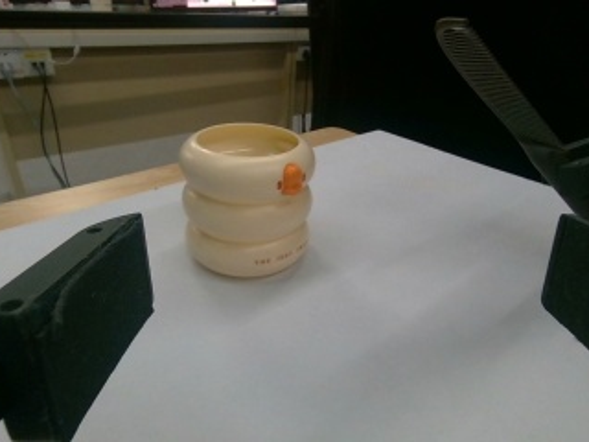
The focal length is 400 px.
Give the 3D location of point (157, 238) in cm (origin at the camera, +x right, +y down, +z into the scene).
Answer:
(-12.3, 1.6, 36.3)

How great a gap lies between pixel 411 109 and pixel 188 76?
885 millimetres

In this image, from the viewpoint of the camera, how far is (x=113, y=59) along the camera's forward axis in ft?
4.66

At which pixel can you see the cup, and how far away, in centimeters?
[245, 199], 27.6 centimeters

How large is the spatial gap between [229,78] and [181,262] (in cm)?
154.5

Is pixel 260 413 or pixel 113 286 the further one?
pixel 260 413

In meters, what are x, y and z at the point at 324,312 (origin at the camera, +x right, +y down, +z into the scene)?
(0.022, 0.066, 0.291)

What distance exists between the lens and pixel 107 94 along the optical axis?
57.31 inches

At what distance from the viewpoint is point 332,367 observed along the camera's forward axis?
249mm

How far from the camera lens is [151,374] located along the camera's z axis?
23.8 centimetres

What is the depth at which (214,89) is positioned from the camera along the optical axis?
5.597ft

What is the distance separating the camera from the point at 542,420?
0.22 metres

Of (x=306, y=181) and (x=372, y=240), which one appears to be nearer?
(x=306, y=181)

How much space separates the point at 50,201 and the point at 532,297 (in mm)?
490

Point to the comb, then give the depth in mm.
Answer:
(503, 91), 244 mm

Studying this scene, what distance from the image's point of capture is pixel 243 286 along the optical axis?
1.022ft

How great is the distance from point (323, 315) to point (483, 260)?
0.17 meters

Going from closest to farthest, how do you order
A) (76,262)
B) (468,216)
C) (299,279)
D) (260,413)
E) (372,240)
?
(76,262) < (260,413) < (299,279) < (372,240) < (468,216)

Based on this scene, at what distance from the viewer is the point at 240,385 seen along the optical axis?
0.23m
